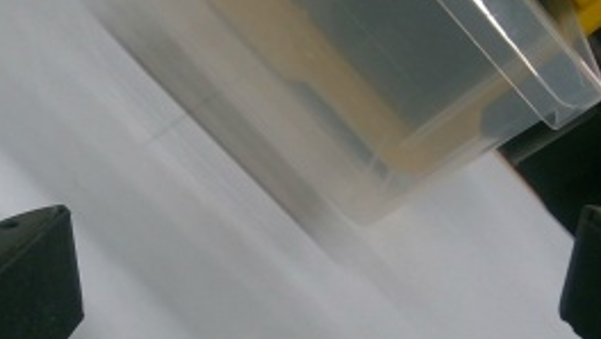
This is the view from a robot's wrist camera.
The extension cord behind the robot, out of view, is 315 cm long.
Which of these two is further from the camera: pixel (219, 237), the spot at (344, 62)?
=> The spot at (344, 62).
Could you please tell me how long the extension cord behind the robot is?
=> 315 cm
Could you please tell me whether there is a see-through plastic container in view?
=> Yes, there is.
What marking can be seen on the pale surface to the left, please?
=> Faint thin lines
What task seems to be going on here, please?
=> Possibly reaching toward a clear container
